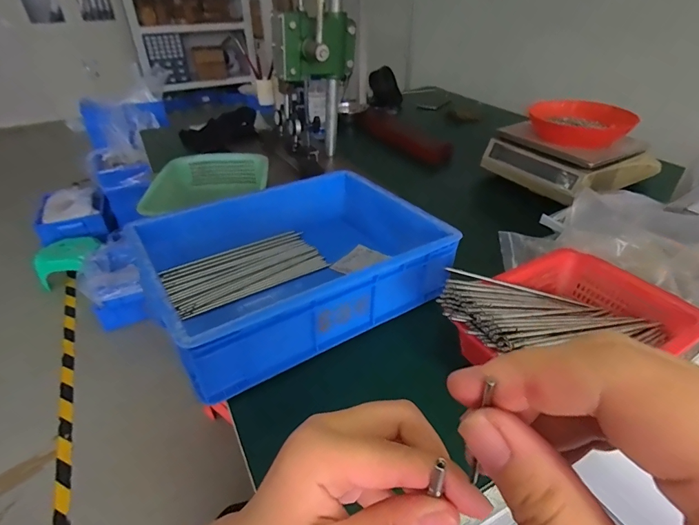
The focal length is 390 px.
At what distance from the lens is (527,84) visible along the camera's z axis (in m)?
1.595

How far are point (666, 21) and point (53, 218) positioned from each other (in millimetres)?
2290

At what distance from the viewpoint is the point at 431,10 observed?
1.529 meters

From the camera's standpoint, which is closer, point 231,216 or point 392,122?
point 231,216

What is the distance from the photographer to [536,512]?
91 mm

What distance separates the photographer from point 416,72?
1721 mm

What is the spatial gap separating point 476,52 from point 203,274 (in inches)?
58.90

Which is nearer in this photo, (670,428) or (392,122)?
(670,428)

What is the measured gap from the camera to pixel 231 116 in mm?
1163

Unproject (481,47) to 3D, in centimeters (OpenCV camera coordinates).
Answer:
(51.6, -84.3, 157.9)

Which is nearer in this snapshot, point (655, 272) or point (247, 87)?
point (655, 272)

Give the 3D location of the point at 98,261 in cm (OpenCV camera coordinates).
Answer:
(-93.1, -0.3, 141.9)

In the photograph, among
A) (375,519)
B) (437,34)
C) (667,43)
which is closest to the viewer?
(375,519)

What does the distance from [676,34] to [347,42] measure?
43.94 inches

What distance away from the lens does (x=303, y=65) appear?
0.890 m

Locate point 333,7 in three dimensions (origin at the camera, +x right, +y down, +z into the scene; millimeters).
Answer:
(-37, -546, 860)

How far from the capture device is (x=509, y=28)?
1501mm

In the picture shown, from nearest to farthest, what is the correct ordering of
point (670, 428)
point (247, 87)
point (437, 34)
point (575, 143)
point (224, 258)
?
point (670, 428), point (224, 258), point (575, 143), point (437, 34), point (247, 87)

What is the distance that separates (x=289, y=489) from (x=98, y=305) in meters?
1.441

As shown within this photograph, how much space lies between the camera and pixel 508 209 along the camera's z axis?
106.4 cm

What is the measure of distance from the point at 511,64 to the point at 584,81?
10.78 inches

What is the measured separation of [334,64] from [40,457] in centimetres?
128.4

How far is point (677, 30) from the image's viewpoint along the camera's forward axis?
4.144 ft
